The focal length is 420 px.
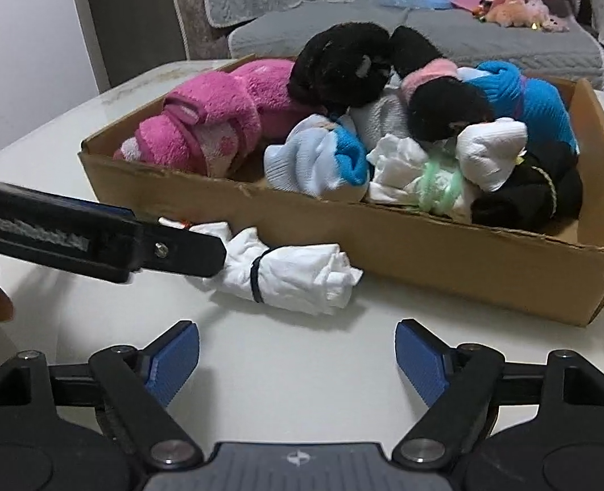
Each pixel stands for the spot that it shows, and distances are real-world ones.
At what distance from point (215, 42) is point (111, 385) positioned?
1455 mm

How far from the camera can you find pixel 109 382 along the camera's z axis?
3.02 inches

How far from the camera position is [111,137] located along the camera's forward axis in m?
0.279

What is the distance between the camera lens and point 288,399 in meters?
0.154

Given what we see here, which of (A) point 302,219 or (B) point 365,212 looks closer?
(B) point 365,212

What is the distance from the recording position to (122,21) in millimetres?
2053

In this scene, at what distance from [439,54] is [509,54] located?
89.1 centimetres

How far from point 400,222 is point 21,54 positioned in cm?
156.6

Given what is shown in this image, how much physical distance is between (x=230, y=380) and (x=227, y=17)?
1.399m

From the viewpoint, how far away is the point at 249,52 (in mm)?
1244

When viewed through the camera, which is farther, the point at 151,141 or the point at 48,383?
the point at 151,141

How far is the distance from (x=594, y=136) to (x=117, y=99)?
581 mm

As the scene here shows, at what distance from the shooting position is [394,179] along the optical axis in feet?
0.691

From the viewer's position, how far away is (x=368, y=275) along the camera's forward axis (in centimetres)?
20.1

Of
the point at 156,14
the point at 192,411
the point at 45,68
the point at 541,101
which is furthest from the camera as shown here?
the point at 156,14

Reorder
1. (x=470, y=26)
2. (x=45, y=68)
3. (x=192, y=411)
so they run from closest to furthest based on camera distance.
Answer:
(x=192, y=411) → (x=470, y=26) → (x=45, y=68)

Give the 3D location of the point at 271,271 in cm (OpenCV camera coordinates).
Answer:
(-1.3, 1.1, 17.5)

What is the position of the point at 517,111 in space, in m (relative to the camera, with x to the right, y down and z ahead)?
(0.128, -0.078, 0.218)

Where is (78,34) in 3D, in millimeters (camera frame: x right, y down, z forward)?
(-867, -809, 1320)

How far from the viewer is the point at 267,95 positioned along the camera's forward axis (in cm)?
26.0

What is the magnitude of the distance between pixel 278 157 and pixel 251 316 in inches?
3.25

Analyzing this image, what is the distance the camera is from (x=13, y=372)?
73mm

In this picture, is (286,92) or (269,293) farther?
(286,92)
